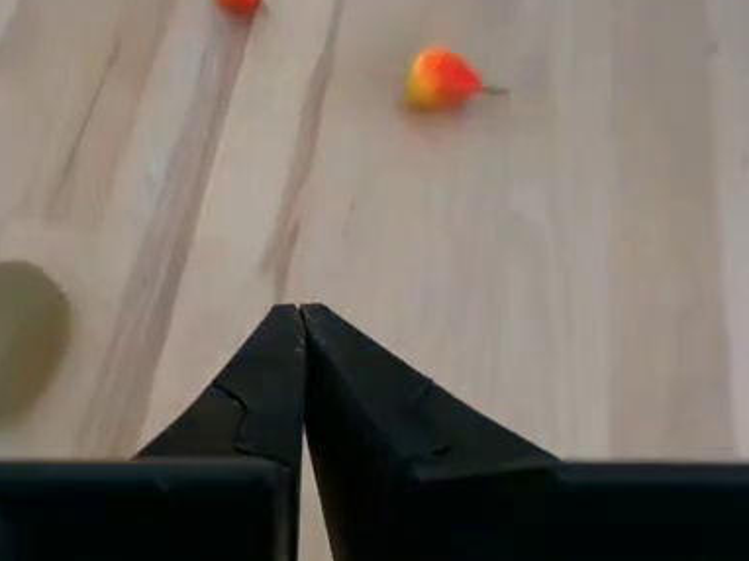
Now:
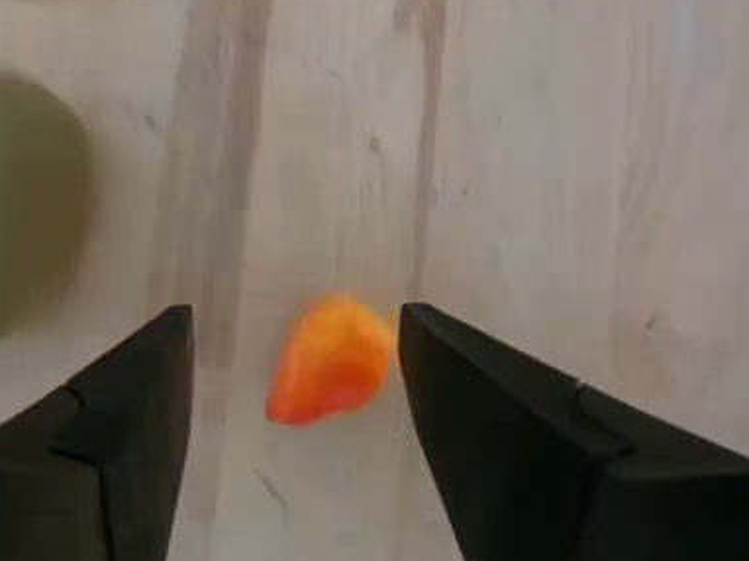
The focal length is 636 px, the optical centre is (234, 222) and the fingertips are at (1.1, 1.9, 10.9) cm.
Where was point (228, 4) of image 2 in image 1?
[166, 242]
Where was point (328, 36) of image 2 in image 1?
[222, 269]
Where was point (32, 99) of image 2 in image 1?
[43, 282]
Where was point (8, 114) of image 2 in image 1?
[26, 285]
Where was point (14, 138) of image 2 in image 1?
[29, 302]
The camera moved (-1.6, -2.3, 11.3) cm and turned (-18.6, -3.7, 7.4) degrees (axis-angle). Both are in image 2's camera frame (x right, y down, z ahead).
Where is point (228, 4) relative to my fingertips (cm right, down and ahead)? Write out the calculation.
In image 1: (166, 242)
Lens distortion: small
Corrected for the turn = (166, 242) rotated by (18.6, 3.7, -7.4) degrees = (195, 37)
Shift in x = 195 - 228 = -33 px
Pixels from centre = 195 - 234 = -39 px
Depth = (focal length * move right - pixels from centre * move ahead) / shift = (636 * (-1.6) - (-39) * 11.3) / (-33) = (-1017.6 - (-440.7)) / (-33) = -576.9 / (-33) = 17.5 cm
Right of the camera = (x - centre x) * depth / focal length = (228 - 234) * 17.5 / 636 = -0.2 cm
Down from the camera = (y - centre y) * depth / focal length = (4 - 222) * 17.5 / 636 = -6.0 cm
Offset = (right, down, depth) - fingertips = (-0.2, -6.0, 17.5) - (1.1, 1.9, 10.9) = (-1.3, -7.9, 6.6) cm
Between the fingers? no
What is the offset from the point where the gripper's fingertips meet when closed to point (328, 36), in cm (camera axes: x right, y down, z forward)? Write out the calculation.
In image 1: (222, 269)
Lens distortion: small
Corrected for the turn = (222, 269) rotated by (18.6, 3.7, -7.4) degrees = (256, 58)
Shift in x = 256 - 328 = -72 px
Pixels from centre = 256 - 234 = 22 px
Depth = (focal length * move right - pixels from centre * move ahead) / shift = (636 * (-1.6) - 22 * 11.3) / (-72) = (-1017.6 - 248.6) / (-72) = -1266.2 / (-72) = 17.6 cm
Right of the camera = (x - centre x) * depth / focal length = (328 - 234) * 17.6 / 636 = 2.6 cm
Down from the camera = (y - centre y) * depth / focal length = (36 - 222) * 17.6 / 636 = -5.1 cm
Offset = (right, down, depth) - fingertips = (2.6, -5.1, 17.6) - (1.1, 1.9, 10.9) = (1.5, -7.0, 6.7) cm
Between the fingers? no
